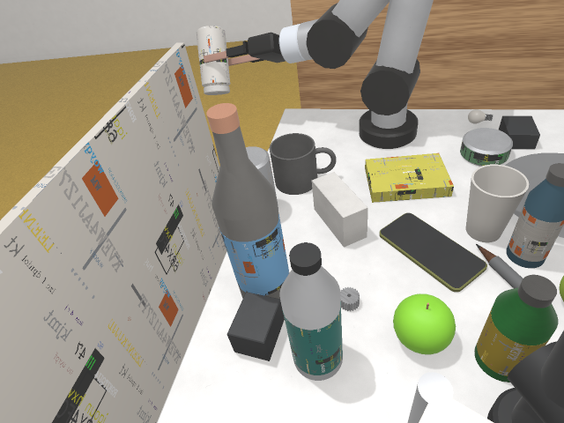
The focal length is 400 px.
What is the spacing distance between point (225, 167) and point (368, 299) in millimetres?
288

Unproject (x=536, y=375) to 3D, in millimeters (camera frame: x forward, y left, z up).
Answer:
(341, -217, -140)

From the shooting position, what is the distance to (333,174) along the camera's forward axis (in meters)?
0.670

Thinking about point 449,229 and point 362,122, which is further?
point 362,122

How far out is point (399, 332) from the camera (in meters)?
0.481

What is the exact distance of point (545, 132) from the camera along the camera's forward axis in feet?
2.593

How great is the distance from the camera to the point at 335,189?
0.640m

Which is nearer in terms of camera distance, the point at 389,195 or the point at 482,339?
the point at 482,339

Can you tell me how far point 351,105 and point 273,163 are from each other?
550 mm

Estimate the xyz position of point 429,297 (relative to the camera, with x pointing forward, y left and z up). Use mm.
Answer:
(486, -179, -104)

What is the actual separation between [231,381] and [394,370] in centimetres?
20.3

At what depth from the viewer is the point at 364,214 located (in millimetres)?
610

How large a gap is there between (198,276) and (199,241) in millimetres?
95

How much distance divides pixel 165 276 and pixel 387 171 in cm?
54.4

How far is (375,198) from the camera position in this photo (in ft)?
2.294

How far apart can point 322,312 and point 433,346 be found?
0.527ft

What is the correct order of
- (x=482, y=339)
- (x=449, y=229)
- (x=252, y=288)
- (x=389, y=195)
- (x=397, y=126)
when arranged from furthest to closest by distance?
(x=397, y=126)
(x=389, y=195)
(x=449, y=229)
(x=252, y=288)
(x=482, y=339)

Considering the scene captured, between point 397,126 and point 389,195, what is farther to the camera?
point 397,126

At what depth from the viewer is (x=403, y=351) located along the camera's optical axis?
50.6cm

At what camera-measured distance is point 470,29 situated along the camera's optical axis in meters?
0.967

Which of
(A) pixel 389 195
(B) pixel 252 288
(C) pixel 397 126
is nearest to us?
(B) pixel 252 288

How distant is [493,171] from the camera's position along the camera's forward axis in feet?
1.934

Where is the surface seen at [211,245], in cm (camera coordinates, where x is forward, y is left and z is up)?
(115.5, 20.5, -9.8)
